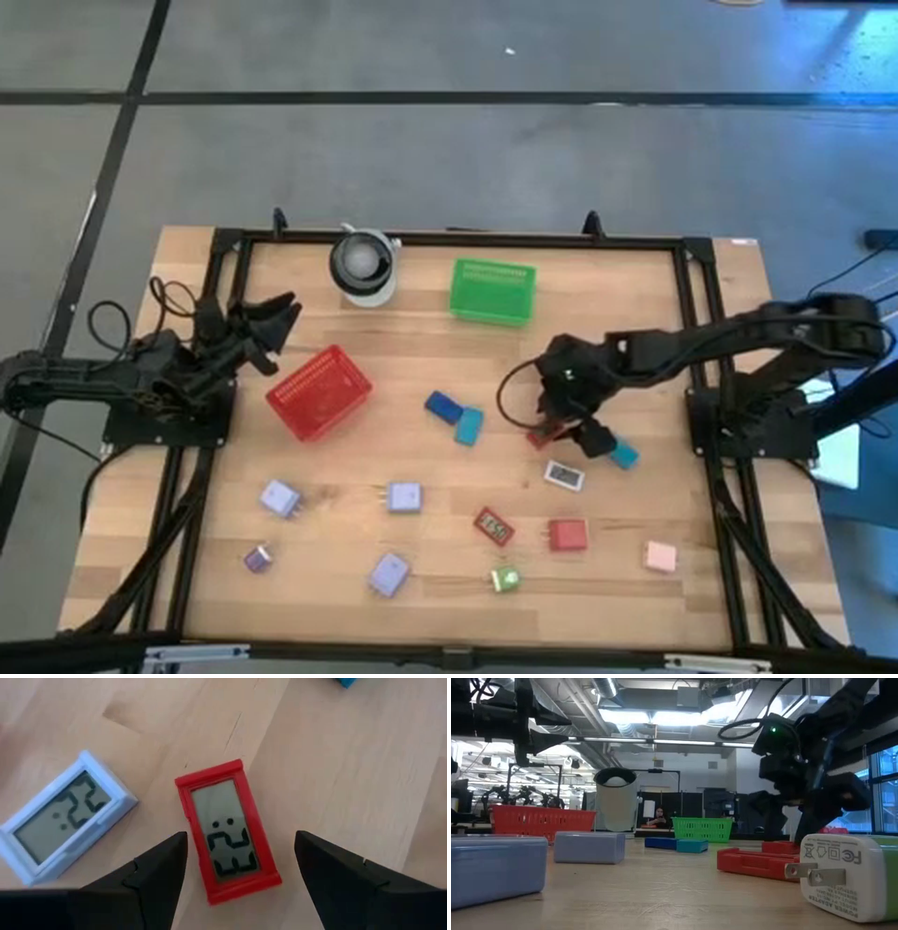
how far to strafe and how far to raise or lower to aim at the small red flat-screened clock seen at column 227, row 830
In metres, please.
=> Left by 0.008 m; up by 0.004 m.
